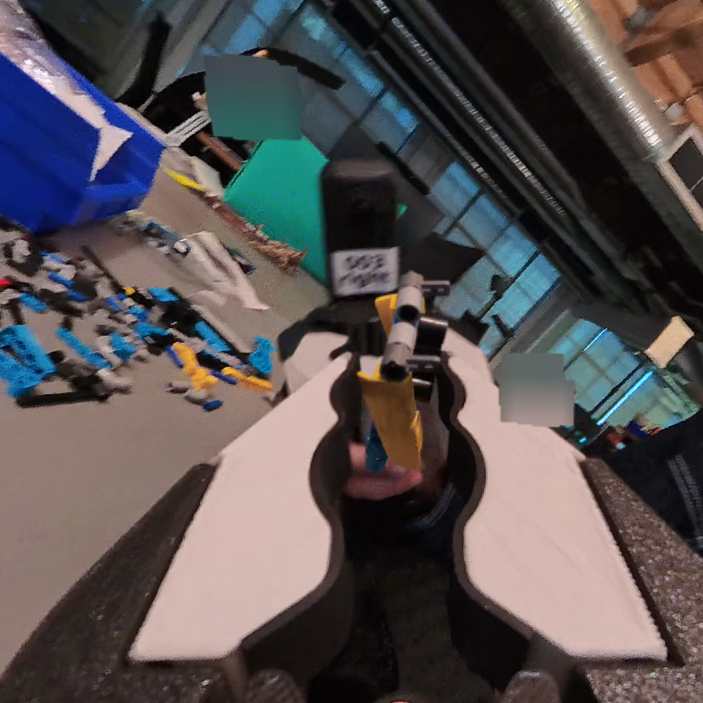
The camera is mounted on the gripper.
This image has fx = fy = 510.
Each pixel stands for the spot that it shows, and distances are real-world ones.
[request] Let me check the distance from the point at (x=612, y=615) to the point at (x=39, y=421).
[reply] 27.9 cm
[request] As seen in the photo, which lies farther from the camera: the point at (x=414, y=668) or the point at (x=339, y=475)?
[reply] the point at (x=414, y=668)
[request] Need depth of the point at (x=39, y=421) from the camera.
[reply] 26.8 cm
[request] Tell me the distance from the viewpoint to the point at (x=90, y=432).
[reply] 28.6 cm
